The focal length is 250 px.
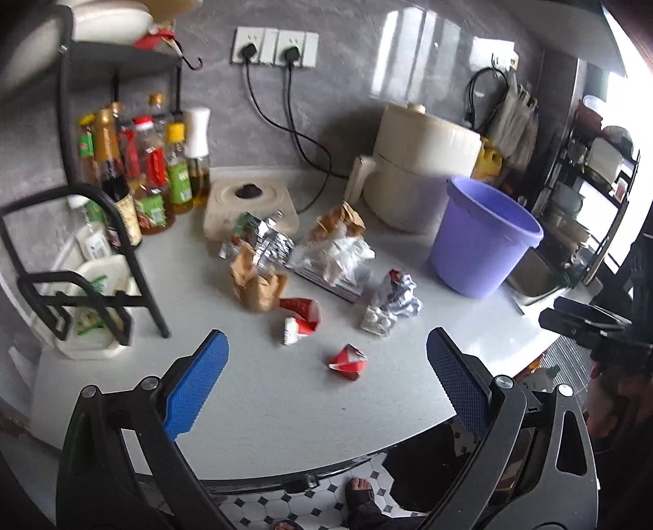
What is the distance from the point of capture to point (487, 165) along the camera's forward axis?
0.642 meters

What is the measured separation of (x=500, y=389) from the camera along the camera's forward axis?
6.1 centimetres

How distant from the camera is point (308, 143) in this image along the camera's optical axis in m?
0.556

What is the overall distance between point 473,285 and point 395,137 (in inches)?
12.44

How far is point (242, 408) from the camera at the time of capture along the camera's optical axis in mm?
215

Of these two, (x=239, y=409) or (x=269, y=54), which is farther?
(x=269, y=54)

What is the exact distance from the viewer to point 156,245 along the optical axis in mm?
373

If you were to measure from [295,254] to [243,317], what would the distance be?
0.406ft

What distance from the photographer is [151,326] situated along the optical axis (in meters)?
0.259

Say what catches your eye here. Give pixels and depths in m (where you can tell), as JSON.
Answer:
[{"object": "white plastic wad", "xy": [343, 254], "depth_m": 0.348}, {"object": "blister pack", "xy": [377, 320], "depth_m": 0.313}, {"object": "black wire rack", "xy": [65, 277]}, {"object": "purple bucket", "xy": [485, 236], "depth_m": 0.316}, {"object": "white counter", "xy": [285, 391], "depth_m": 0.240}, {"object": "torn red-and-white carton", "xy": [300, 318], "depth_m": 0.318}]

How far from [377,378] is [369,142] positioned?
55.6 centimetres

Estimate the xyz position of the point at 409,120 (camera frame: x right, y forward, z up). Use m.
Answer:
(0.156, 0.400, 0.265)

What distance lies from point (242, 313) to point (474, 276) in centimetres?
36.2

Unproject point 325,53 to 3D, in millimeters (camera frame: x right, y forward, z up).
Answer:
(-1, 411, 459)

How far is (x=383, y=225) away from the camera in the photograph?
21.15 inches

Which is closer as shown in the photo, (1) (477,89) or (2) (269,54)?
(2) (269,54)

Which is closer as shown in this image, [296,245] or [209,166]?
[296,245]

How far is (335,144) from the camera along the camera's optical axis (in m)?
0.577
